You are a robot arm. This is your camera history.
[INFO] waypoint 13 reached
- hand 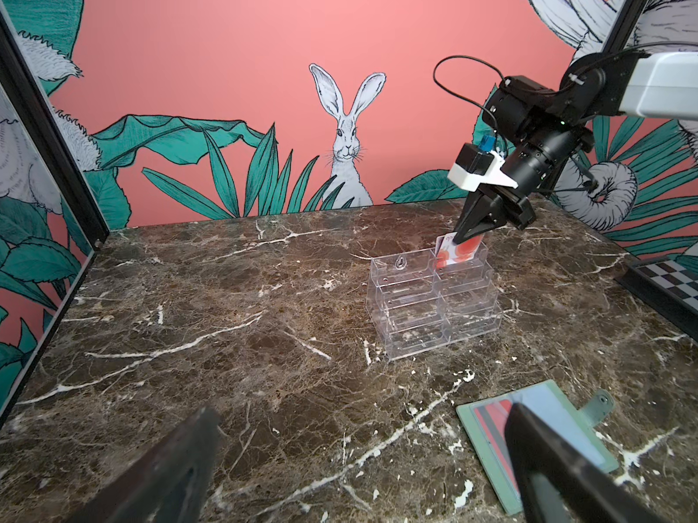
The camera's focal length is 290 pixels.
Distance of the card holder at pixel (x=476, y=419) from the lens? From the viewpoint of this photo, the card holder at pixel (x=476, y=419) is 360 millimeters away.
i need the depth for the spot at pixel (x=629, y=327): Along the camera's viewing axis, the spot at pixel (x=629, y=327) is 498 millimeters out.
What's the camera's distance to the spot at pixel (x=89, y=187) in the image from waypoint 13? The z-distance from the camera to the spot at pixel (x=89, y=187) in the image from waypoint 13 is 582 millimeters.
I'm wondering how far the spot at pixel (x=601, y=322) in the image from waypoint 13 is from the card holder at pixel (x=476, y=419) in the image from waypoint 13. The spot at pixel (x=601, y=322) in the image from waypoint 13 lies at a distance from the card holder at pixel (x=476, y=419) in the image from waypoint 13 of about 328 millimeters.
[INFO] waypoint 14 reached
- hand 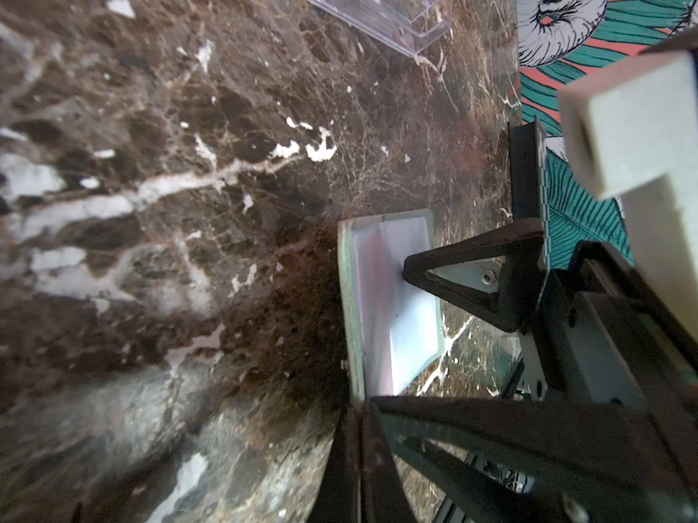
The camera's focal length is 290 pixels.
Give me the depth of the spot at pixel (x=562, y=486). From the look of it, the spot at pixel (x=562, y=486) is 73 millimeters from the camera.
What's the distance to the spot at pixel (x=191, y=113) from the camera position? The spot at pixel (x=191, y=113) lies at roughly 96 millimeters from the camera.
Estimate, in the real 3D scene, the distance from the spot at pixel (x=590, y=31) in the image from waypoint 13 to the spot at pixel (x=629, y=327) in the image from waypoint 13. Going straight from the spot at pixel (x=590, y=31) in the image from waypoint 13 to the spot at pixel (x=629, y=327) in the image from waypoint 13 covers 664 millimeters.
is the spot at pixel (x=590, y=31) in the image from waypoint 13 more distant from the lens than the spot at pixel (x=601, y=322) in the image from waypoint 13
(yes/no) Yes
